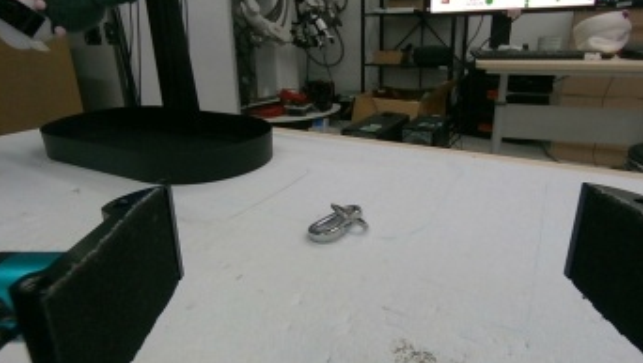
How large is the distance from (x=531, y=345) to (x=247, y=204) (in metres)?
0.220

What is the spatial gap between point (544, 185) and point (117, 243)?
13.73 inches

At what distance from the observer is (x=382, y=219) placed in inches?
11.59

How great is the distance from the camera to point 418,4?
114.70 inches

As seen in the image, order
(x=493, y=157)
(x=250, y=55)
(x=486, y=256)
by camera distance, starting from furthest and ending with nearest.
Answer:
(x=250, y=55), (x=493, y=157), (x=486, y=256)

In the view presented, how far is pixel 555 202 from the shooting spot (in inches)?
12.10

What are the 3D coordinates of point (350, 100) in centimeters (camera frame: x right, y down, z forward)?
(24.0, -66.0, 334.1)

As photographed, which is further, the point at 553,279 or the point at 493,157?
the point at 493,157

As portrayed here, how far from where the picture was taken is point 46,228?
0.979 ft

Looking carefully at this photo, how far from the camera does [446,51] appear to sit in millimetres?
2851

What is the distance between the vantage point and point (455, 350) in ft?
0.572

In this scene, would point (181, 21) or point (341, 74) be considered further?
point (341, 74)

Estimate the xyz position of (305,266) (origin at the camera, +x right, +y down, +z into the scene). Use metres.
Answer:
(-0.009, 0.050, 0.241)

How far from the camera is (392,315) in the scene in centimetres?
19.8

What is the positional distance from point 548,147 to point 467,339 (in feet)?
8.109

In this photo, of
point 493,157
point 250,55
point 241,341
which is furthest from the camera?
point 250,55

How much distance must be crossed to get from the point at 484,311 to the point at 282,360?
9.9cm

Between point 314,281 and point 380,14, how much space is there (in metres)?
3.110

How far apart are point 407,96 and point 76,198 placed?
2.707 metres

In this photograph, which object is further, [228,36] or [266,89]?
[266,89]

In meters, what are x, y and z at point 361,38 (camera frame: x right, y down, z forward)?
(0.305, -1.074, 3.070)

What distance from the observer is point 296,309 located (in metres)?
0.205

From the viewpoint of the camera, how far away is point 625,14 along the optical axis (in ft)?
4.675
